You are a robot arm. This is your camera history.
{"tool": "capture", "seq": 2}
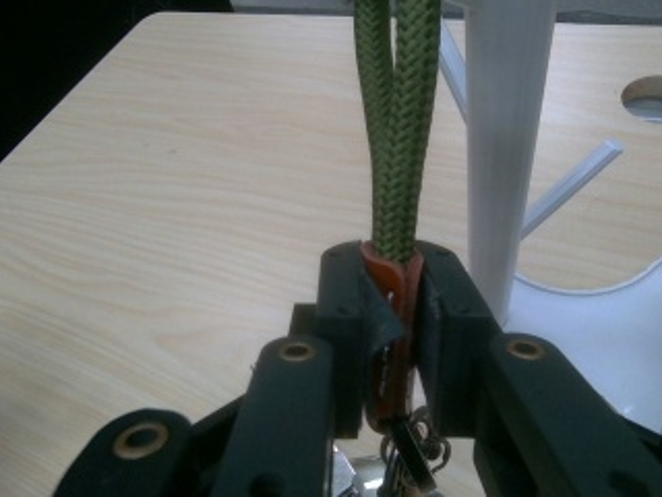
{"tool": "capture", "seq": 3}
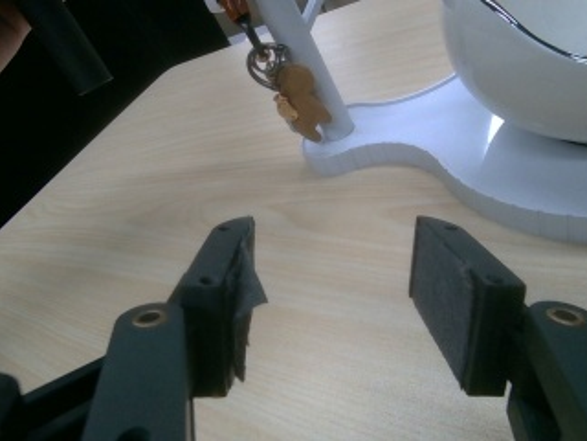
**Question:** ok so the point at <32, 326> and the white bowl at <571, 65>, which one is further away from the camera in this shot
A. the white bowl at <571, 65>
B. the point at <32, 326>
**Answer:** B

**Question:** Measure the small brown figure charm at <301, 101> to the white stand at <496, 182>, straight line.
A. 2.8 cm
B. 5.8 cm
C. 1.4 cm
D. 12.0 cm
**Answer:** D

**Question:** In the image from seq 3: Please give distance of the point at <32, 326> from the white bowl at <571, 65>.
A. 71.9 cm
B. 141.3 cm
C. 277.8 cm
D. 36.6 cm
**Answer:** D

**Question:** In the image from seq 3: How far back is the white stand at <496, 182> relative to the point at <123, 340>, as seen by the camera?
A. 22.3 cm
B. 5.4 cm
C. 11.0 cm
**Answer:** C

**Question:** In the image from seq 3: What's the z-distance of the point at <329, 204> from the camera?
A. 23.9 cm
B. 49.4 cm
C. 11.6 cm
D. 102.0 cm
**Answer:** A

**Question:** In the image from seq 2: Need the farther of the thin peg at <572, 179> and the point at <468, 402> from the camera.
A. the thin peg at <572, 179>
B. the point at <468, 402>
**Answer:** A

